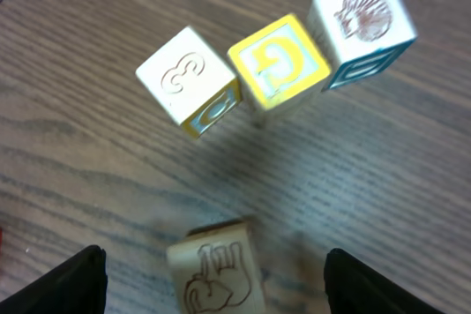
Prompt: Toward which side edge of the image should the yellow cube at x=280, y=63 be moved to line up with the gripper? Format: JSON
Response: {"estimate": "left"}

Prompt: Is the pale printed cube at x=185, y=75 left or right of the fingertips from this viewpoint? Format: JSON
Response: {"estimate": "left"}

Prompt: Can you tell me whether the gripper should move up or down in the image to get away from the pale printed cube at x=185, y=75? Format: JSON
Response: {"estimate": "down"}

